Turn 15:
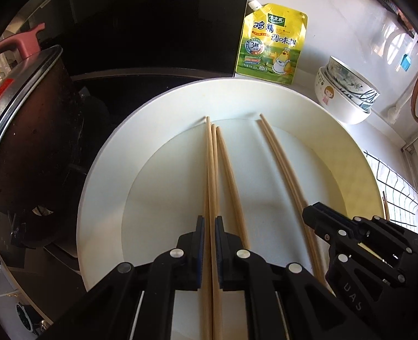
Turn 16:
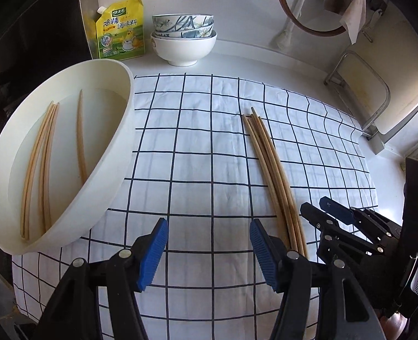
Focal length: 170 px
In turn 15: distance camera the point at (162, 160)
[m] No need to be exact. 0.17 m
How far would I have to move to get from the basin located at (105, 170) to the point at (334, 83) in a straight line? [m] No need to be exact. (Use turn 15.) 0.35 m
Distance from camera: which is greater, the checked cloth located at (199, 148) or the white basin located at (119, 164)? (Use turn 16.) the checked cloth
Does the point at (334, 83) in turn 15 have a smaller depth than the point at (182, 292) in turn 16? no
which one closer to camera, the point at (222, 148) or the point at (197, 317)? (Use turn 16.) the point at (197, 317)
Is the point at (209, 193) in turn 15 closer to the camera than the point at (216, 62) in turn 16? yes
